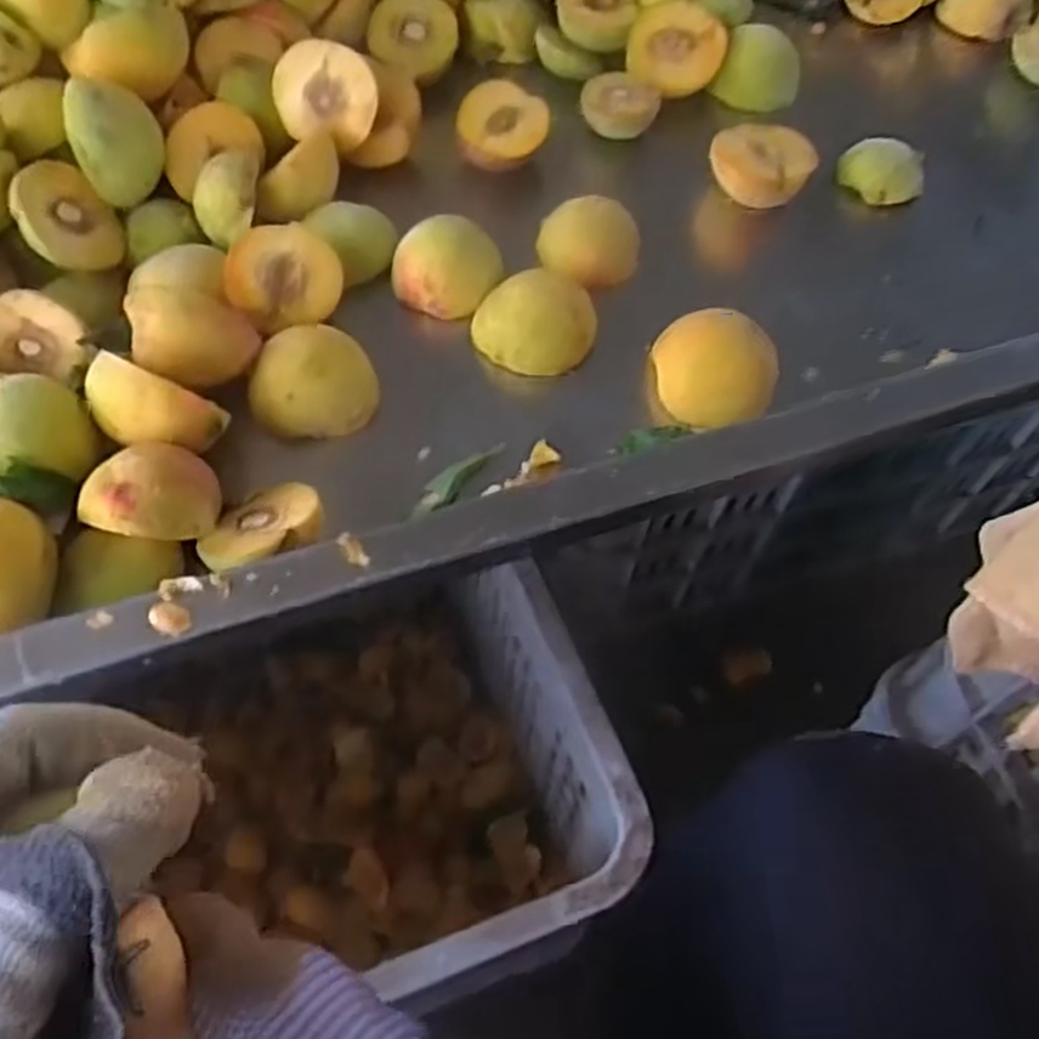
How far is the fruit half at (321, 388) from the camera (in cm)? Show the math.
Endpoints: (247, 388), (380, 388)
Real span ≈ 6.8 cm
Apparent span = 380 - 247 = 133 px
Focal length ≈ 930 px
Depth = focal length × real span / apparent span = 930 × 6.8 / 133 = 47.5 cm
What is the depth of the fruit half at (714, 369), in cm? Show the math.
Endpoints: (651, 368), (779, 368)
Real span ≈ 6.7 cm
Apparent span = 779 - 651 = 128 px
Depth = focal length × real span / apparent span = 930 × 6.7 / 128 = 48.7 cm
